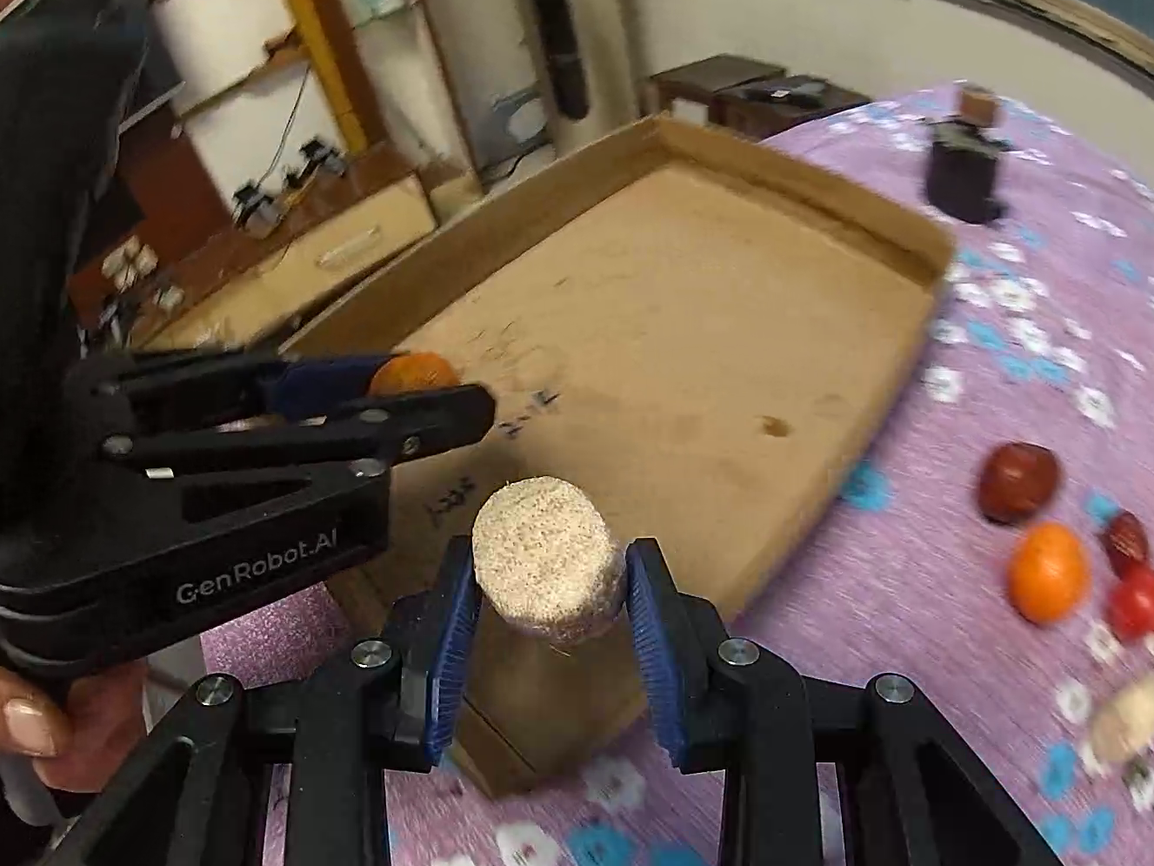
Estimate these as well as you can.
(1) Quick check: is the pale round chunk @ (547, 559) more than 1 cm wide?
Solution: yep
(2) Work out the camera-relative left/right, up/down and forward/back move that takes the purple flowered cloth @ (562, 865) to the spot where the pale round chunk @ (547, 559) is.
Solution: left by 0.4 cm, up by 10.8 cm, back by 1.7 cm
